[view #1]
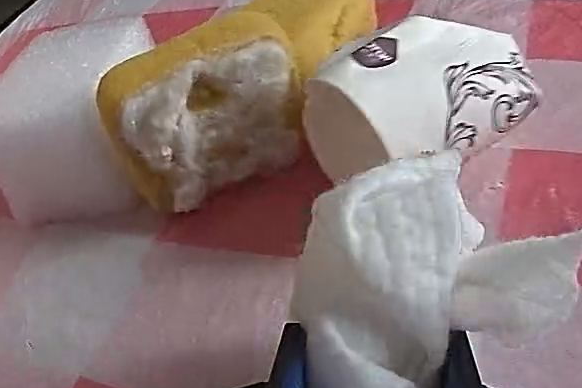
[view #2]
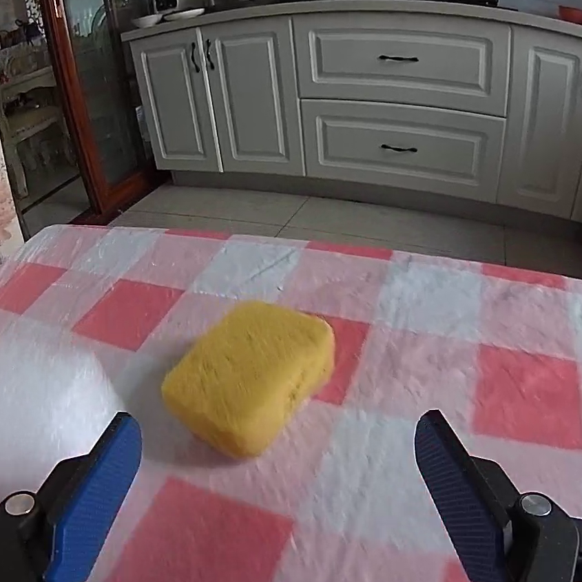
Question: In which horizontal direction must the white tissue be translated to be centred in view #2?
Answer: right

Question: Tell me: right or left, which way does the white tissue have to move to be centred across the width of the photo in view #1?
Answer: left

